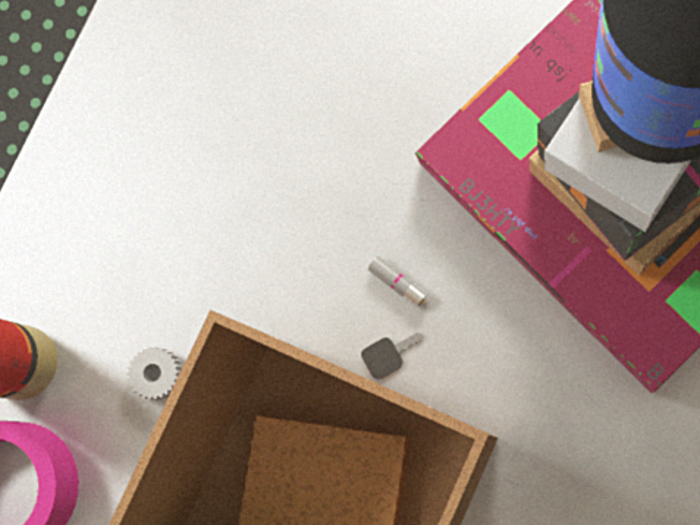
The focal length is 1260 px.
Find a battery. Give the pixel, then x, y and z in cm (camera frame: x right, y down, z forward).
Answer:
[398,282], at (3.8, 1.5, 98.3)

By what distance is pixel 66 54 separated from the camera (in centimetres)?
178.8

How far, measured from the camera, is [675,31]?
0.507m

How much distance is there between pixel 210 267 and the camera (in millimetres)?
1023

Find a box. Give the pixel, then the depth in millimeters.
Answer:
[323, 494], 959 millimeters

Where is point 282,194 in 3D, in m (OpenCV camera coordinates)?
(-0.054, -0.055, 1.023)

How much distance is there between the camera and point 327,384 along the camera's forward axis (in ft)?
3.252

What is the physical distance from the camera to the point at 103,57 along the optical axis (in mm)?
1064

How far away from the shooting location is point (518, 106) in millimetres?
963

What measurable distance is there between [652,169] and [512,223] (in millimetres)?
209

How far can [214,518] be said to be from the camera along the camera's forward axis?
989mm

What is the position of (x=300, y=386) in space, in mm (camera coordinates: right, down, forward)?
(-39, 97, 994)

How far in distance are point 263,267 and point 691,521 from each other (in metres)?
0.384

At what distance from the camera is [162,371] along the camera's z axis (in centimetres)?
100.0
